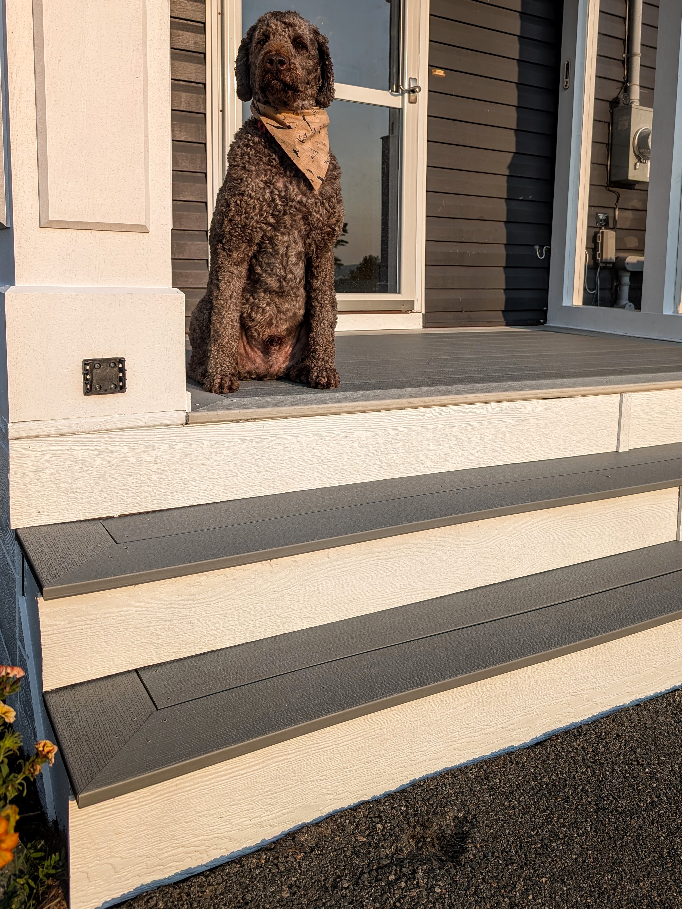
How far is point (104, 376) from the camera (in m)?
1.481
